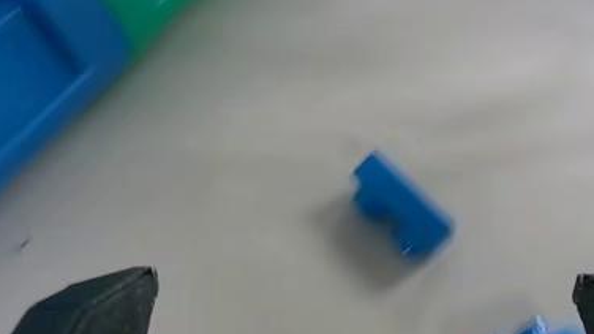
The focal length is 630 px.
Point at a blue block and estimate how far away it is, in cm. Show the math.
Location: (389, 200)
Endpoints: (357, 167), (436, 246)
Apparent size = √((436 − 357)² + (246 − 167)²) = 112 px
Real size ≈ 3.2 cm
Distance = focal length × real size / apparent size = 630 × 3.2 / 112 = 18.0 cm
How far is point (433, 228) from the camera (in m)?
0.176
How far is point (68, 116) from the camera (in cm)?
15.6
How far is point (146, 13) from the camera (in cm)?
17.2
